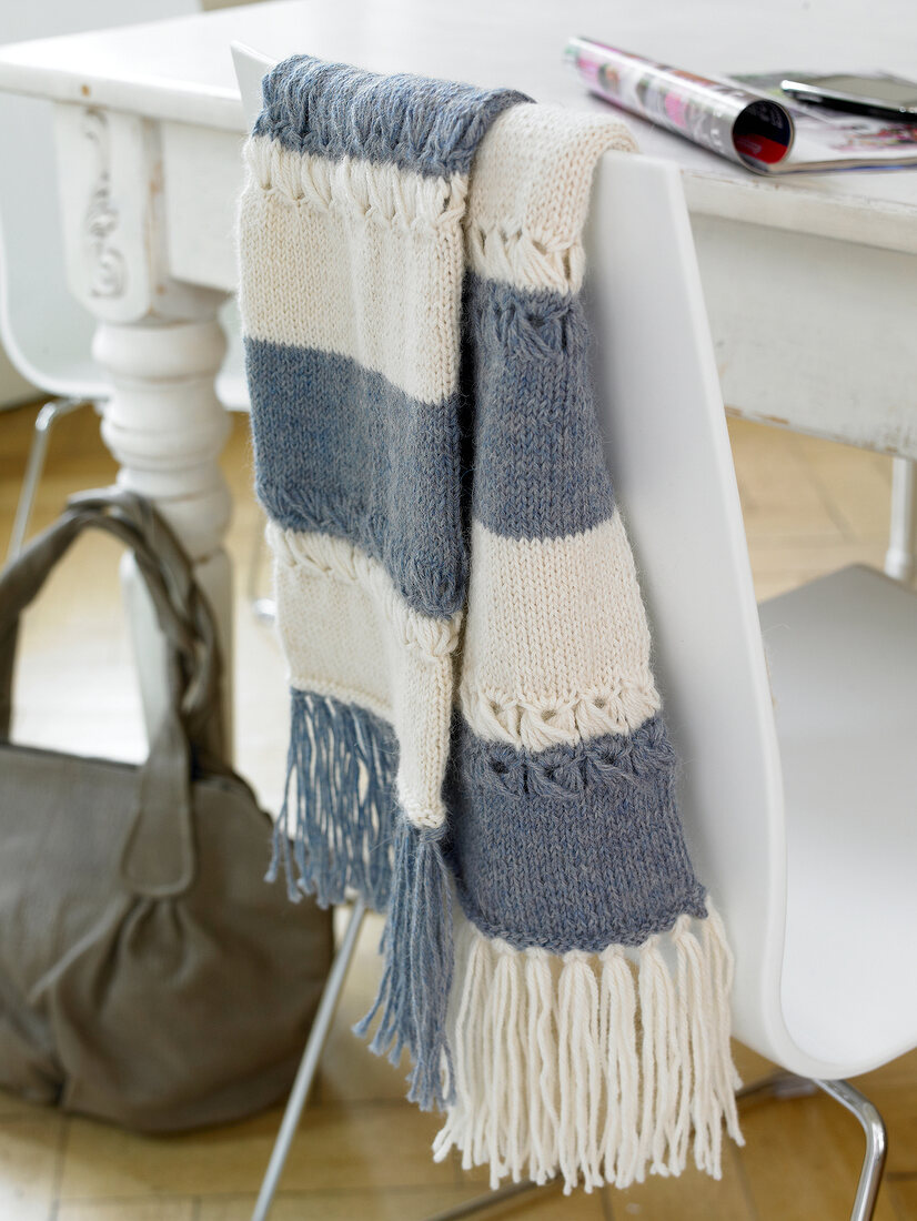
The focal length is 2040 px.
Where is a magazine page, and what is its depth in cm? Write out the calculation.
Position in the image: (688, 104)
Edges: (566, 52), (792, 145)
Apparent size = sqrt((792 - 566)^2 + (145 - 52)^2) = 244 px
Real size ≈ 15.5 cm
Depth = focal length * real size / apparent size = 2040 * 15.5 / 244 = 129.6 cm
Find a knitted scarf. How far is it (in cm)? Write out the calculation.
Position in the image: (470, 622)
Edges: (368, 74), (590, 1186)
Apparent size = sqrt((590 - 368)^2 + (1186 - 74)^2) = 1134 px
Real size ≈ 65.7 cm
Depth = focal length * real size / apparent size = 2040 * 65.7 / 1134 = 118.2 cm
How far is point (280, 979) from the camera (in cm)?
178.2
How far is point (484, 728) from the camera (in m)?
1.156
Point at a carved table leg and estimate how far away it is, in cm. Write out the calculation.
Position in the image: (148, 357)
Edges: (99, 109), (227, 739)
Apparent size = sqrt((227 - 99)^2 + (739 - 109)^2) = 643 px
Real size ≈ 54.8 cm
Depth = focal length * real size / apparent size = 2040 * 54.8 / 643 = 173.9 cm
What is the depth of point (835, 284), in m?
1.281
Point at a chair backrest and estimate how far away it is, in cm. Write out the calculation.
Position in the image: (687, 551)
Edges: (607, 155), (790, 1041)
Apparent size = sqrt((790 - 607)^2 + (1041 - 155)^2) = 905 px
Real size ≈ 49.3 cm
Depth = focal length * real size / apparent size = 2040 * 49.3 / 905 = 111.1 cm
